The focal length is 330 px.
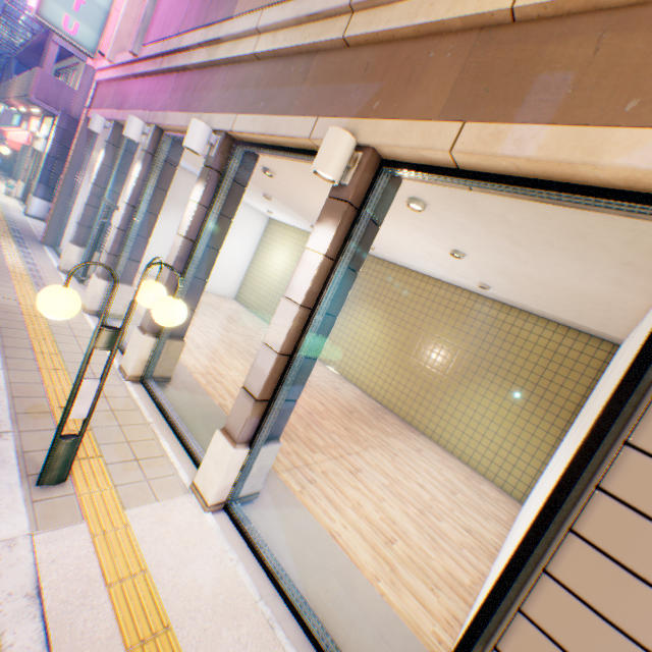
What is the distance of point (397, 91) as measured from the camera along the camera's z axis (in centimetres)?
307

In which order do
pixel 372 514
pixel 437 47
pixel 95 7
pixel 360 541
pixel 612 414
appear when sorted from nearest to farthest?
pixel 612 414
pixel 437 47
pixel 360 541
pixel 372 514
pixel 95 7

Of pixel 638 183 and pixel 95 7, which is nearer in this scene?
pixel 638 183

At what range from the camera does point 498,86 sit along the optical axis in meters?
2.50

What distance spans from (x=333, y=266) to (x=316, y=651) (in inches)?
138

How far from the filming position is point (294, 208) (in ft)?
31.6

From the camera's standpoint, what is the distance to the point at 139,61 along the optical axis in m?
7.47

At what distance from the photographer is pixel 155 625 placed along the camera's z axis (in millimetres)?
2465

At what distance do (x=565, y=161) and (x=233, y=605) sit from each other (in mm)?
4311

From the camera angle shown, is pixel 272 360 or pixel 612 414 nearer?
pixel 612 414

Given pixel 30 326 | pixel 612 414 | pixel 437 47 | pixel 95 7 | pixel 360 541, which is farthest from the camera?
pixel 95 7

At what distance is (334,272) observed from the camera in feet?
11.3

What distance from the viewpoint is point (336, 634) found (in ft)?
9.93

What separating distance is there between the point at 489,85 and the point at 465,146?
50cm

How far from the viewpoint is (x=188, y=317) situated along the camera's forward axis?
18.9 ft

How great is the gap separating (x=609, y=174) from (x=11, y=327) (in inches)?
305

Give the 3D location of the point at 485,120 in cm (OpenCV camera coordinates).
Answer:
(123, -158, 251)

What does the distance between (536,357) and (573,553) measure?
7745mm

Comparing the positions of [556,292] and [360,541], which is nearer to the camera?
[360,541]

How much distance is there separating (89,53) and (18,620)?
12.3m

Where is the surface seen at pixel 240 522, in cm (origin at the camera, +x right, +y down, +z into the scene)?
(-95, 218, 363)

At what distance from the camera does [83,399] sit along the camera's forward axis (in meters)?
3.03

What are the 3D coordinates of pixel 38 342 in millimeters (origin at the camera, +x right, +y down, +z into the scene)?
(-4655, 272, 5273)
